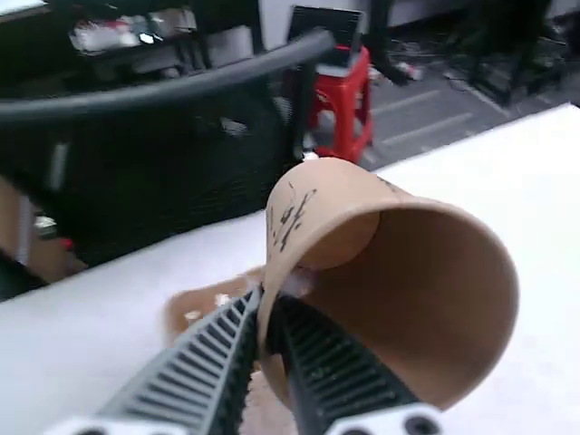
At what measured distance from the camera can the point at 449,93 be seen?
6.916 ft

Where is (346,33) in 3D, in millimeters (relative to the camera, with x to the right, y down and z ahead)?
(197, -643, 1423)

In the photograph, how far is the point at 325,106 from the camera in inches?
62.71

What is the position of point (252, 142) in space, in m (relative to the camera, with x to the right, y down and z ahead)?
(-0.062, -0.127, 0.681)

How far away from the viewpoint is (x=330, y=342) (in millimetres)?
104

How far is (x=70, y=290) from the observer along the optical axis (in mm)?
483

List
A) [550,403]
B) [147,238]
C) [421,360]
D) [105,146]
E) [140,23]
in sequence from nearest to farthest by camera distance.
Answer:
[421,360] → [550,403] → [105,146] → [147,238] → [140,23]

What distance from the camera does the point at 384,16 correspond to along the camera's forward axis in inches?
87.65

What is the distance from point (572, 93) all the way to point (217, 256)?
2.24 meters

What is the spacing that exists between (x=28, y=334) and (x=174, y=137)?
30.9 cm

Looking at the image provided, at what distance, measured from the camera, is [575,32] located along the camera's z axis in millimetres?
2105

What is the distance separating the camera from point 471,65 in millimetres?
2263

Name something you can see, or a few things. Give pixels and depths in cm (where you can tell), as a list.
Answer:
- red stool (349, 101): 150.1 cm
- brown paper cup (399, 289)

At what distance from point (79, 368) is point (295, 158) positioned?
47.7 cm

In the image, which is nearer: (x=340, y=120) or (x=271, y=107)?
(x=271, y=107)

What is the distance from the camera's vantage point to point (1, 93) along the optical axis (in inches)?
45.53

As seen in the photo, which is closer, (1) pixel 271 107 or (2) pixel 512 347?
(2) pixel 512 347

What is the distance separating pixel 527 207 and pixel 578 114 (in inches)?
9.39
